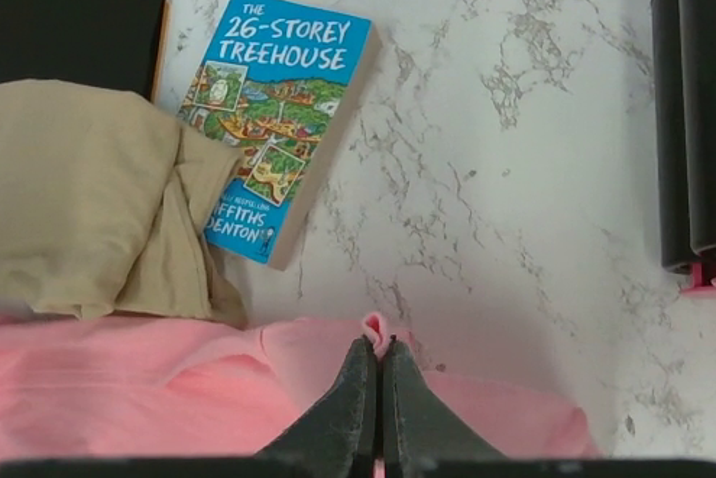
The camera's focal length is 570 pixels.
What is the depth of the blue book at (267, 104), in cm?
43.9
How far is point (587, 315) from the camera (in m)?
0.385
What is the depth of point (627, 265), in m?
0.385
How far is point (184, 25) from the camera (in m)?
0.485
